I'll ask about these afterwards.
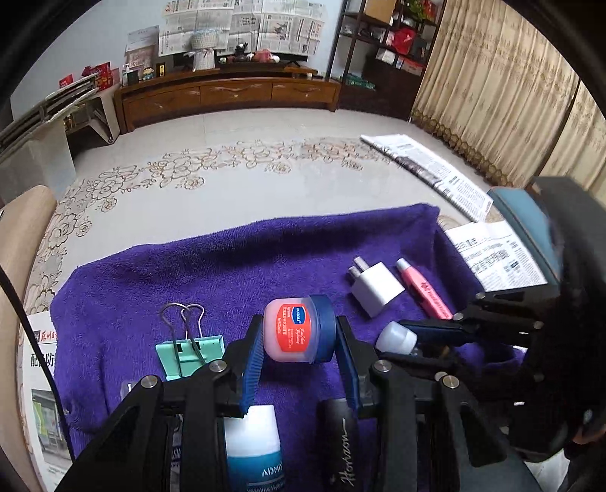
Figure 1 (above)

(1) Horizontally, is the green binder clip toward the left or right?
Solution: left
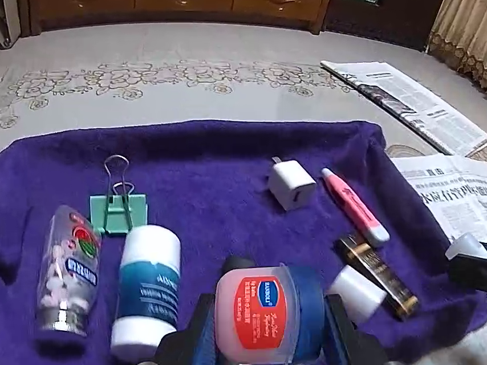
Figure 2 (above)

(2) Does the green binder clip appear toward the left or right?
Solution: left
